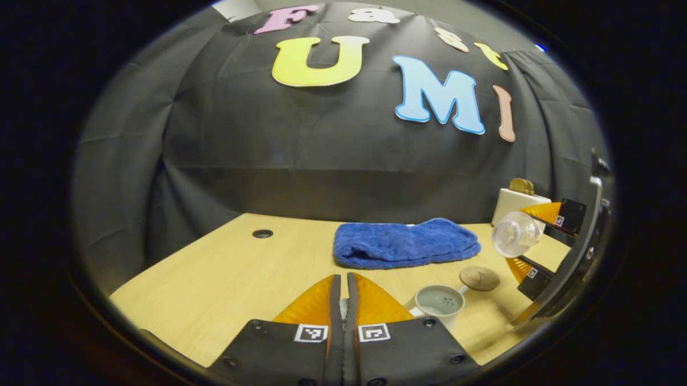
**Question:** am i right that the table seen at (217, 281) is further from camera than pixel (361, 91)
Return a boolean.
**Answer:** False

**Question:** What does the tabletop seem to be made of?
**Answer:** Light wood

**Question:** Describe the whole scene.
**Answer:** A gripper with orange fingers reaches over a pale tabletop holding a folded blue towel and a mug. A second gripper on the right holds a clear cup. Behind the table hangs a dark curtain decorated with large colourful letters.

**Question:** Between the table seen at (217, 281) and pixel (197, 213), how far is it, in centimetres? Number only.
**Answer:** 48.2

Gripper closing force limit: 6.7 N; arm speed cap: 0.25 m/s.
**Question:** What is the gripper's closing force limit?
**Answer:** 6.7 N

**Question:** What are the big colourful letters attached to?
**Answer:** The dark curtain

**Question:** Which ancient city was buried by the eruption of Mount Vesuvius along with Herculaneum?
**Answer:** Pompeii was buried by the eruption in AD 79.

